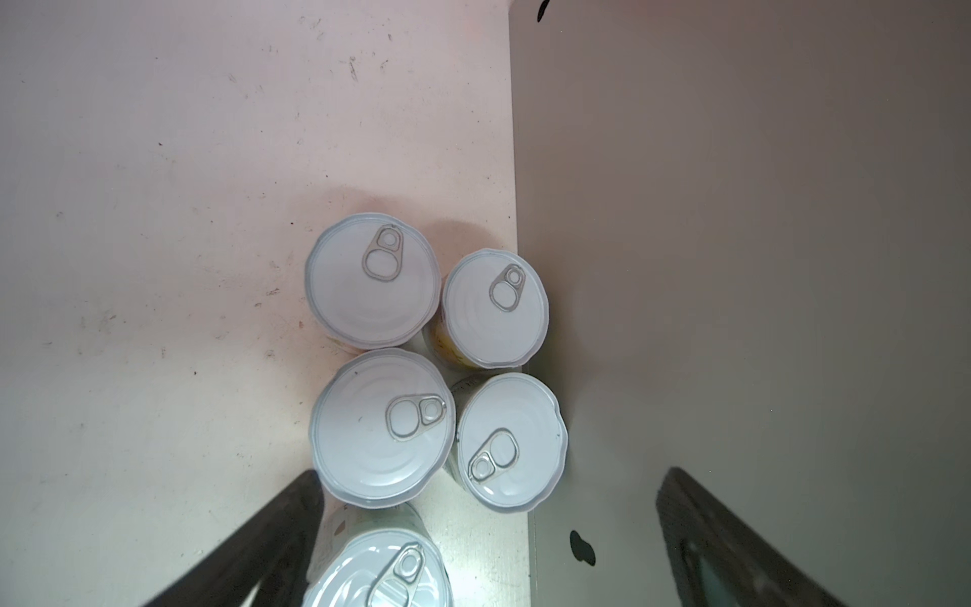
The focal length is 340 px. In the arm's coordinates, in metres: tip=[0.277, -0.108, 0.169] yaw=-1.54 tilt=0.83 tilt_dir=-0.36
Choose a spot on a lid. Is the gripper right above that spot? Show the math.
Lid: at (372, 276)
Spot straight below the gripper: (413, 451)
Offset right in the image ≈ -0.028 m
Offset up in the image ≈ 0.088 m
Image right, in the arm's axes = (cos(yaw), sin(yaw)) = (cos(-1.54), sin(-1.54)) = (0.031, -1.000)
Image up, in the arm's axes = (-sin(yaw), cos(yaw)) = (1.000, 0.031)
Move = offset right × image right + offset up × image up = -0.028 × (0.031, -1.000) + 0.088 × (1.000, 0.031) = (0.087, 0.031) m
Goal = tip + move = (0.277, -0.108) + (0.087, 0.031) = (0.364, -0.077) m
Length of the move = √(0.087² + 0.031²) = 0.092 m
Lined up (within 0.02 m)? 0.092 ≥ 0.02, so no
